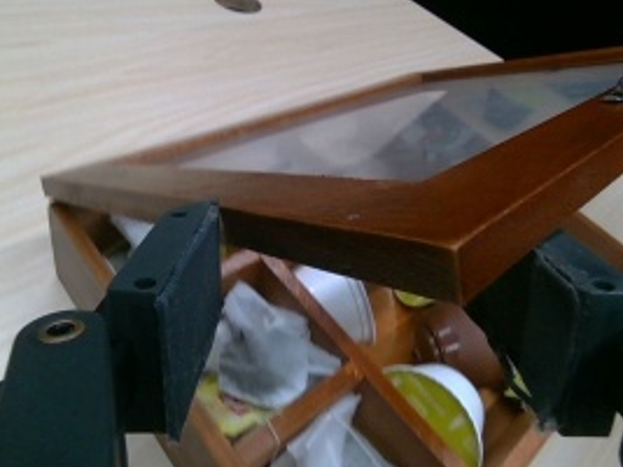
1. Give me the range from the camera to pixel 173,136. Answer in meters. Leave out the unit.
0.336
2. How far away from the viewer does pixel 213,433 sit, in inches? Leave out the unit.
6.5
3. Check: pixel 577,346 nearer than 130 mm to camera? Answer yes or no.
yes
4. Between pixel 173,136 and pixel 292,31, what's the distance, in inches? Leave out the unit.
8.5
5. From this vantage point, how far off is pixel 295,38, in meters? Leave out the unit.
0.480
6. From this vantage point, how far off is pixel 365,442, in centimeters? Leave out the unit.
19.3
